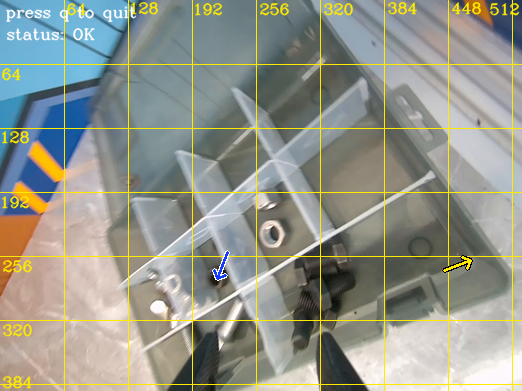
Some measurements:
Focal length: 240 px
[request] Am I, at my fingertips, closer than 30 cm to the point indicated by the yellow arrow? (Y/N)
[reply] Y.
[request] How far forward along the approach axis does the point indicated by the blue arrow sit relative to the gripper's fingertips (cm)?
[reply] 13.9
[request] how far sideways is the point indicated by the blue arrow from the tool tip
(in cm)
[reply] 5.1 left
